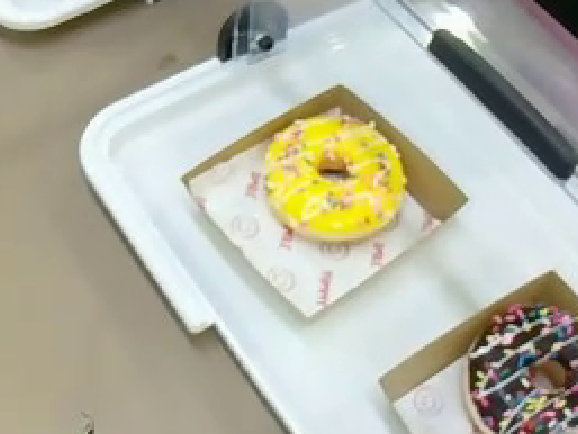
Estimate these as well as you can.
Seen from the camera, the yellow donut at pixel (338, 176) lies at a depth of 54.5 cm.
Of pixel (306, 376) and pixel (145, 79), the more remote from the camera is pixel (145, 79).
In this image, the depth of pixel (408, 248) is roughly 53.1 cm.
The actual distance between the yellow donut at pixel (338, 176) and pixel (459, 147) is close to 10.3 cm.
From the viewpoint of this photo, pixel (459, 147) is 58.4 cm away.
Checking pixel (516, 50) against pixel (118, 145), the farther from the camera turns out to be pixel (118, 145).
The depth at pixel (190, 41) is 63.4 cm.
The vector from pixel (190, 41) to pixel (516, 50) has a length of 31.8 cm.
